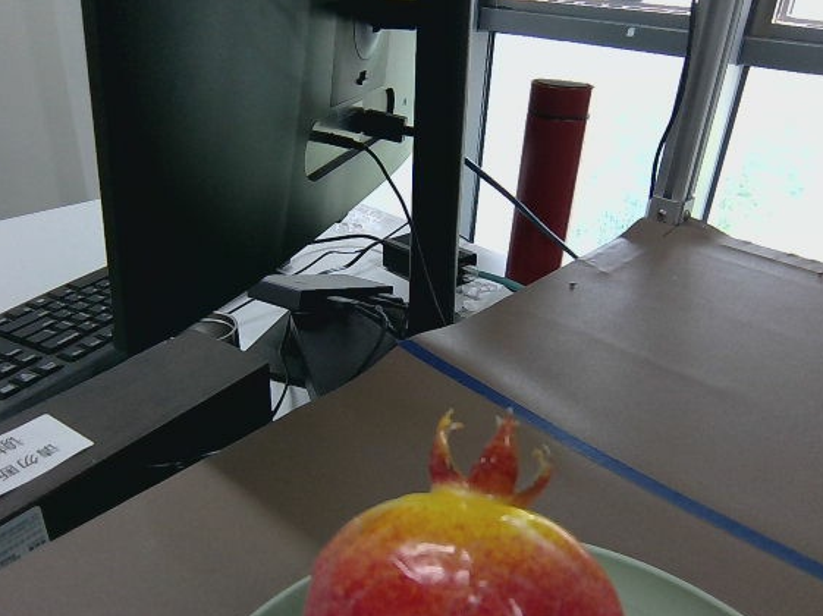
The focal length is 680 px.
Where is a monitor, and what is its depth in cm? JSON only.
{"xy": [233, 135], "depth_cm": 38.5}
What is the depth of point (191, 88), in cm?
34.1
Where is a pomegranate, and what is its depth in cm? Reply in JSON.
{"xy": [465, 590], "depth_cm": 13.4}
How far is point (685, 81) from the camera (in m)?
0.62
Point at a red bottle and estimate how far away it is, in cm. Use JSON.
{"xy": [549, 179], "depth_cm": 68.6}
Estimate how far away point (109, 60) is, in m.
0.29
